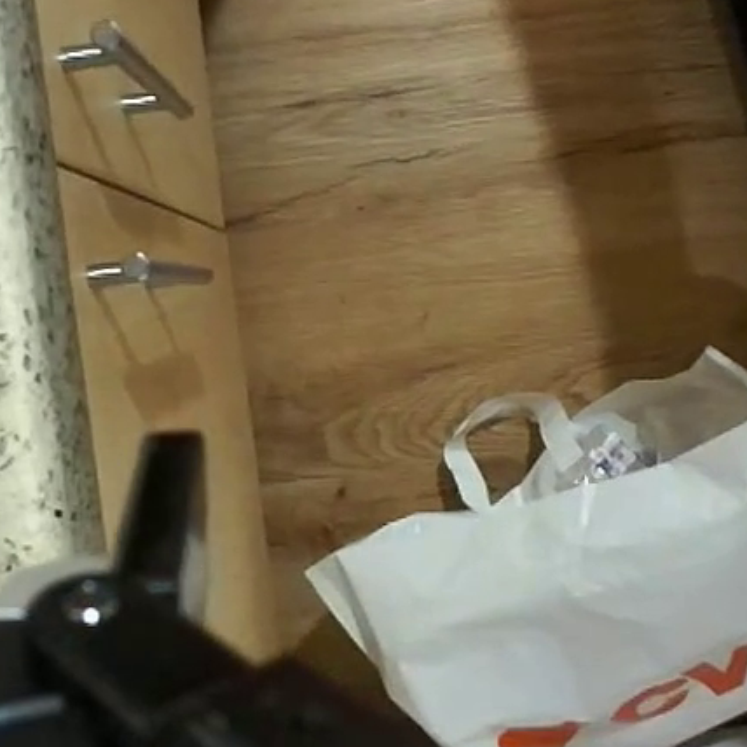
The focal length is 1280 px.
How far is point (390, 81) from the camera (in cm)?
115.9
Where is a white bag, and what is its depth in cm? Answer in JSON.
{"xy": [580, 616], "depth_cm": 89.6}
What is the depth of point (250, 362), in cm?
117.5
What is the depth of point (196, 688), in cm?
9.8
